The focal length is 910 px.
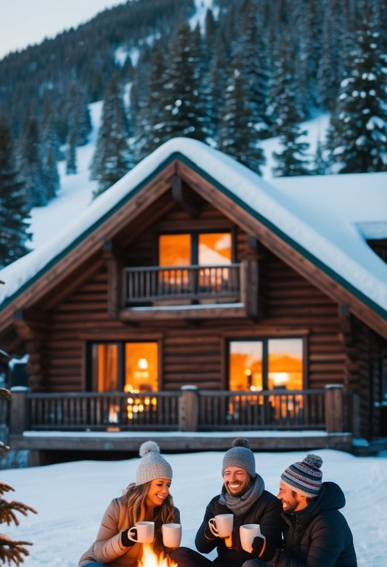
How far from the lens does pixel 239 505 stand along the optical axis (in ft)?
22.3

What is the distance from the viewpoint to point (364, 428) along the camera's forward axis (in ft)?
65.9

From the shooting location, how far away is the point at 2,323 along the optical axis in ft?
62.5

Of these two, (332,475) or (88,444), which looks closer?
(332,475)

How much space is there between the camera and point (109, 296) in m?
19.3

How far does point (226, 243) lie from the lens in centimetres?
2007

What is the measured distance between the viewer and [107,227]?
730 inches

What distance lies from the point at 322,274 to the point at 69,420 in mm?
6366

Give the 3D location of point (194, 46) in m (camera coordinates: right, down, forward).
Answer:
(0.04, -12.33, 47.12)

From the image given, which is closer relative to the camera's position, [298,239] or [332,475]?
[332,475]

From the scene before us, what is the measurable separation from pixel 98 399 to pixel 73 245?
11.4ft

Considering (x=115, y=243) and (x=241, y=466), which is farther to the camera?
(x=115, y=243)

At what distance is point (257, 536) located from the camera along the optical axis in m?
6.10

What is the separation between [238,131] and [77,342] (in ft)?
89.7

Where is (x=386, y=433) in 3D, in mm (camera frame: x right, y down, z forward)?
(4962, 3868, 23431)

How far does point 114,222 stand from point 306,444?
5849 millimetres

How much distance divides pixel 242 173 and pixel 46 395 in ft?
20.5

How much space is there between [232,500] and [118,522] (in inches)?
34.7

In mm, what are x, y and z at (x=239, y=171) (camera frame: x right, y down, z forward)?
(951, -2329, 18909)

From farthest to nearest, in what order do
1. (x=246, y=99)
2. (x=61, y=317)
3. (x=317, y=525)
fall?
1. (x=246, y=99)
2. (x=61, y=317)
3. (x=317, y=525)

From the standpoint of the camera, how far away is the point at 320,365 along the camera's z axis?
1929 cm

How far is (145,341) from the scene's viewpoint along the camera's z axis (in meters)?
20.6

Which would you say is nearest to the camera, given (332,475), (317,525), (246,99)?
(317,525)
